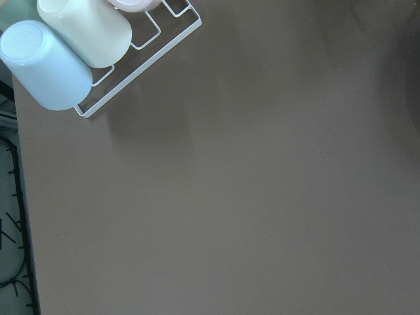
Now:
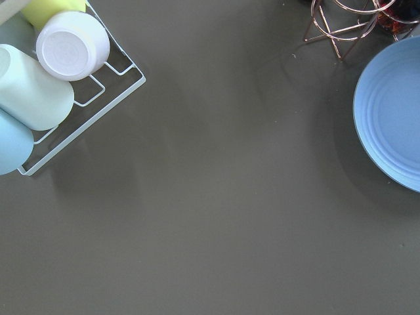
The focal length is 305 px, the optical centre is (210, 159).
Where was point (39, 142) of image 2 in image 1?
[96, 84]
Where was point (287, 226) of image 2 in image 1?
[344, 180]
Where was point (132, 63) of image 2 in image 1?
[189, 4]
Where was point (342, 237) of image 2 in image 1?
[405, 196]
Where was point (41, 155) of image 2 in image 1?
[97, 98]
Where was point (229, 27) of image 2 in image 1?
out of view
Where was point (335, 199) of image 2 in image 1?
[400, 155]
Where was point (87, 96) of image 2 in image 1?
[143, 39]
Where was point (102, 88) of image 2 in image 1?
[158, 31]
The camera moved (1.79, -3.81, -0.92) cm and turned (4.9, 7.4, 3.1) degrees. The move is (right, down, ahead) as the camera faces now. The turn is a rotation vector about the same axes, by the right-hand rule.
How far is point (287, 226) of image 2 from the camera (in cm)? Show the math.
Match in image 1: (344, 180)
Lens distortion: small
Corrected for the turn = (344, 180) rotated by (-4.9, -7.4, -3.1) degrees = (302, 199)
Shift in y = 199 - 226 = -27 px
Pixels from centre = 199 - 159 = 40 px
Depth = (focal length · move down - pixels from centre · move ahead) / shift = (305 · (-3.81) - 40 · (-0.92)) / (-27) = (-1162.05 - (-36.8)) / (-27) = -1125.25 / (-27) = 41.7 cm
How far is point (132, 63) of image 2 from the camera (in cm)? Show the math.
Match in image 1: (189, 4)
Lens distortion: small
Corrected for the turn = (189, 4) rotated by (-4.9, -7.4, -3.1) degrees = (143, 35)
Shift in y = 35 - 63 = -28 px
Pixels from centre = 35 - 159 = -124 px
Depth = (focal length · move down - pixels from centre · move ahead) / shift = (305 · (-3.81) - (-124) · (-0.92)) / (-28) = (-1162.05 - 114.08) / (-28) = -1276.13 / (-28) = 45.6 cm
